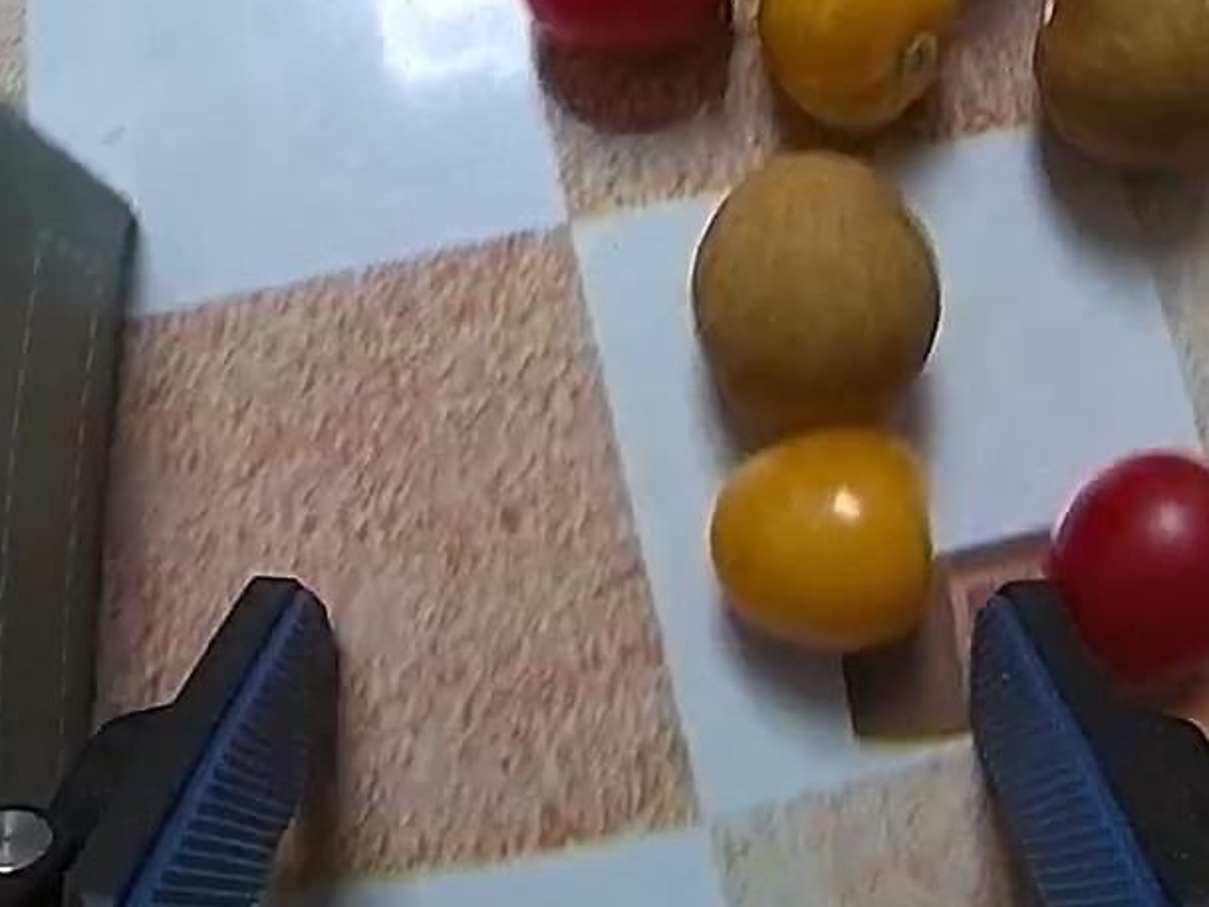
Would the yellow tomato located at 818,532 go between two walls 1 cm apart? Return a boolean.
false
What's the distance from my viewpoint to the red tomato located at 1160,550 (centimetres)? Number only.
10.9
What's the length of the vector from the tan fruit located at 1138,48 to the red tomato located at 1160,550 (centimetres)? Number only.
5.1
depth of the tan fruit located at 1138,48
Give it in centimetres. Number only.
11.8
